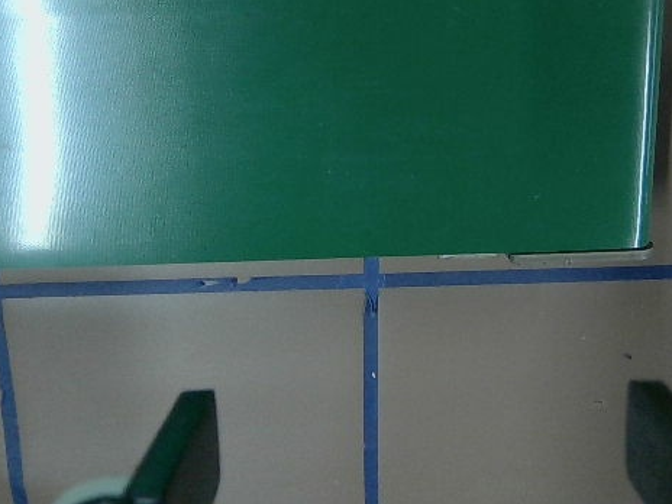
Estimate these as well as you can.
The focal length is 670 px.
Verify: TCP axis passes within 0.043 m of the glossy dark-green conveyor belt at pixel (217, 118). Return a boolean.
False
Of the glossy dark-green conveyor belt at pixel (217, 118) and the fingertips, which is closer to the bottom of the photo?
The fingertips
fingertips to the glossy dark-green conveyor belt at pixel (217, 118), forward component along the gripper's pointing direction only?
7.6 in
